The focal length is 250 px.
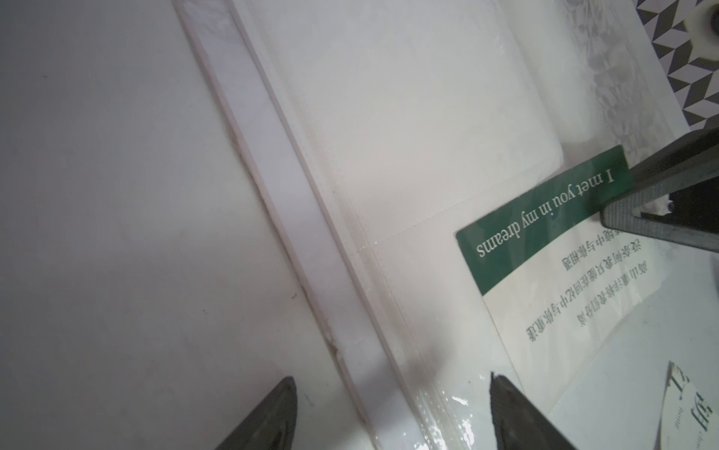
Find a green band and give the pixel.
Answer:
[545,218]

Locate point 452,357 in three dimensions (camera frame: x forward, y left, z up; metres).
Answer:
(0.126, -0.043, -0.060)

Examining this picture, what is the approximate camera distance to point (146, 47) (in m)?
0.105

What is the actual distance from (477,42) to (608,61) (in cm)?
23.5

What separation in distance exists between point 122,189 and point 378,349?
0.396 feet

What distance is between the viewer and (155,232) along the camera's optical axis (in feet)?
0.313

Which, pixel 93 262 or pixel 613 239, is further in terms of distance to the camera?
pixel 613 239

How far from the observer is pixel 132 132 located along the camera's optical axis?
98 mm

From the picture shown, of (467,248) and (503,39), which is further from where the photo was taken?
(503,39)

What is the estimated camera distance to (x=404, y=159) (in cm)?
12.7

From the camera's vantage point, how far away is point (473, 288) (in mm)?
132

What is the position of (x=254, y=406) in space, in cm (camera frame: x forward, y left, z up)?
(9.9, 4.4, -6.5)

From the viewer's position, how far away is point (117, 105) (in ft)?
0.322

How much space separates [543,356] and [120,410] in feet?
0.651

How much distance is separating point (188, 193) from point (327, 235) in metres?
0.058

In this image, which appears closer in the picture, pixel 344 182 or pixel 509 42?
pixel 344 182

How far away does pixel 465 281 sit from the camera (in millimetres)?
131

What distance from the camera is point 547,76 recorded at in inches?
7.75
